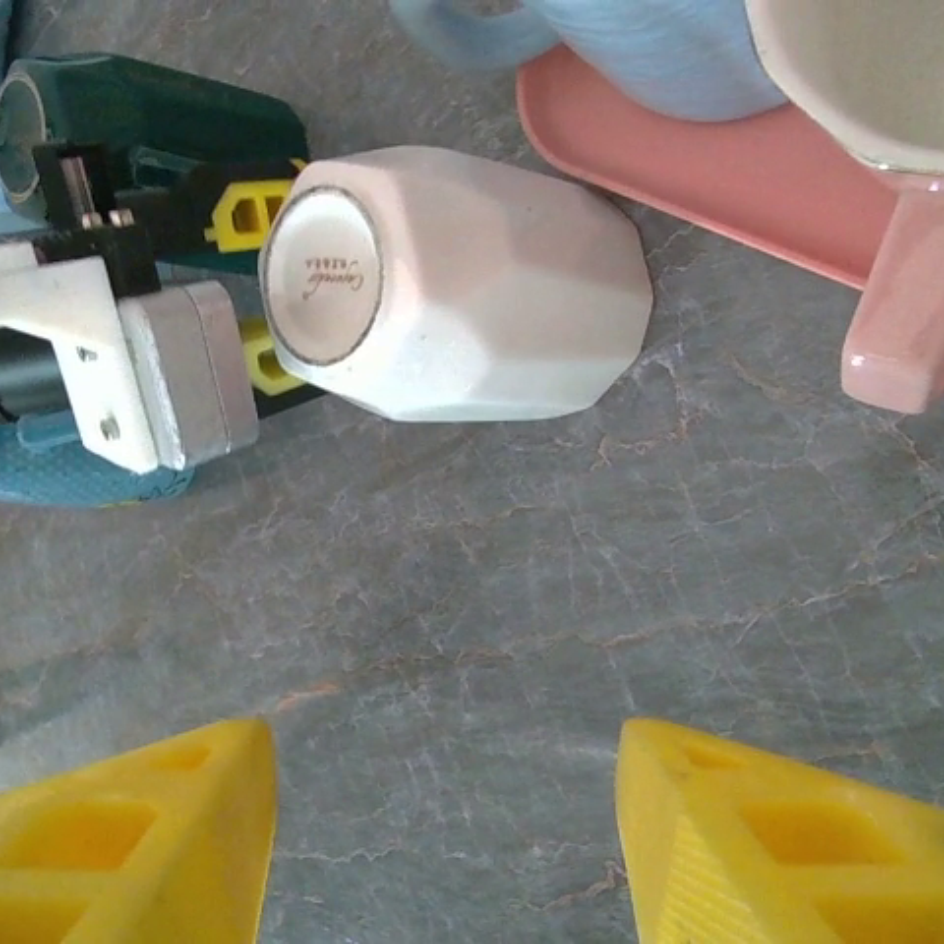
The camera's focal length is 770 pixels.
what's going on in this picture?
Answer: a gripper with yellow fingers is over a grey stone-look surface with several cups, a pink tray and another robot gripper on it.
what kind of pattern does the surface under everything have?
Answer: it's got a marbled look with thin, pale and rusty veins running through it.
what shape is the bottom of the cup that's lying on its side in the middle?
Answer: round, like a flat disc
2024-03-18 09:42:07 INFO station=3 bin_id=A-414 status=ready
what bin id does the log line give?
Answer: the bin id is A-414.
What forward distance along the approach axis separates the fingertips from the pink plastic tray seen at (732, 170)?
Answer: 18.1 cm forward.
